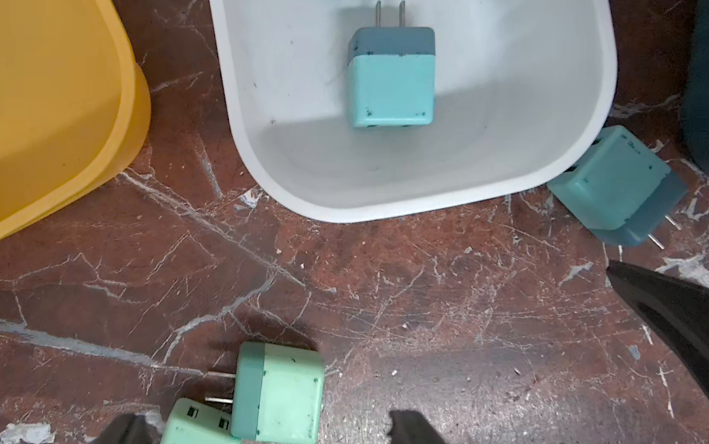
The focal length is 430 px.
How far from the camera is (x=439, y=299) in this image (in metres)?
0.262

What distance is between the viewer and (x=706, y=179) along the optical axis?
28.6cm

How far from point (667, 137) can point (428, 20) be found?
14.8 centimetres

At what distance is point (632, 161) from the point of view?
24.8 centimetres

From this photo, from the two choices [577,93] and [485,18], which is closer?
[577,93]

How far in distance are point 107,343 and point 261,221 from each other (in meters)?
0.111

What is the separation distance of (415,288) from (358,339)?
4.2 centimetres

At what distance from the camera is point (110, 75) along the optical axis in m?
0.215

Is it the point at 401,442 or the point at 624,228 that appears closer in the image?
the point at 401,442

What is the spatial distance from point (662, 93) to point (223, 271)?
0.265 m

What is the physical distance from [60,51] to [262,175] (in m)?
0.150

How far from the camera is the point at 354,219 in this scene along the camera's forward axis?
18.4 cm

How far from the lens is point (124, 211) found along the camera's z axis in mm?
225

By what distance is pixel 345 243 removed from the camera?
0.820 ft

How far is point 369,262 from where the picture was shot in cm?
25.3

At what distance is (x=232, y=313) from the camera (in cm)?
24.0

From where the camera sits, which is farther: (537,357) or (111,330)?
(537,357)

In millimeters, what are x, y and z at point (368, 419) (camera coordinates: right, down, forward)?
(5, 105, 258)

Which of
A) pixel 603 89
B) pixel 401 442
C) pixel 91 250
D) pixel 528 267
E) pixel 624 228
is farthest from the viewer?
pixel 528 267

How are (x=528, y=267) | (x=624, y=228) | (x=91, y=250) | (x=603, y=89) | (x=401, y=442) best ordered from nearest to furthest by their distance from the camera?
(x=401, y=442) → (x=603, y=89) → (x=91, y=250) → (x=624, y=228) → (x=528, y=267)

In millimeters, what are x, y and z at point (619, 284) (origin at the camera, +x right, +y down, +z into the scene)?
(112, 24, 217)

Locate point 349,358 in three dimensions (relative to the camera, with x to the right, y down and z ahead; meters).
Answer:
(-0.006, 0.072, 0.254)

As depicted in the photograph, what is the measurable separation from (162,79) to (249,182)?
0.075 m
